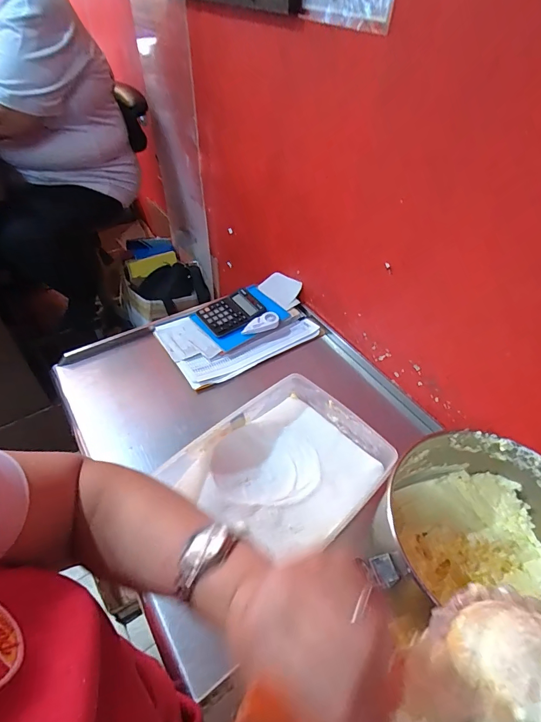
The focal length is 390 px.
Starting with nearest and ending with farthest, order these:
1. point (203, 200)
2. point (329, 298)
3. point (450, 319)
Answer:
point (450, 319)
point (329, 298)
point (203, 200)

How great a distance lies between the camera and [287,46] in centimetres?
76.6

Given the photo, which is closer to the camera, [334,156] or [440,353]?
[440,353]

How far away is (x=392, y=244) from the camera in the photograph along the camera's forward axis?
744 millimetres

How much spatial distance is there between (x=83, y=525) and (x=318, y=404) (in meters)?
0.48

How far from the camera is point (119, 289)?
166.8 centimetres

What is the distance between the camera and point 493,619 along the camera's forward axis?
26.6 centimetres

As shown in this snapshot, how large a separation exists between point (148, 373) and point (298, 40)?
0.71 metres

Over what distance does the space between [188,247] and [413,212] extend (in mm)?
1088

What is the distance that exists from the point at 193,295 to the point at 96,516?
124.6cm

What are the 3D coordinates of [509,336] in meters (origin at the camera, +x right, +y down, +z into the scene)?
(0.392, -0.040, 0.633)

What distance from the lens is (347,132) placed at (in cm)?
75.0

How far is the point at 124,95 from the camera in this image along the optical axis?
4.248 ft

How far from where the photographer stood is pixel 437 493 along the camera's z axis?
1.878 feet

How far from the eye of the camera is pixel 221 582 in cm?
24.8

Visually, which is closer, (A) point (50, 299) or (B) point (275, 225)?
(B) point (275, 225)

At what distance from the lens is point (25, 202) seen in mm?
1085

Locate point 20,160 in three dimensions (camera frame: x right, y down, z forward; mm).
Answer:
(-704, -563, 1088)

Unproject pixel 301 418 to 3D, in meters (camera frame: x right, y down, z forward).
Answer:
(0.059, 0.109, 0.737)

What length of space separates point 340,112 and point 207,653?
2.961 ft

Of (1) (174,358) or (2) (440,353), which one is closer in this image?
(2) (440,353)

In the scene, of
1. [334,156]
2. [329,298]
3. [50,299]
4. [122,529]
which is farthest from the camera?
[50,299]
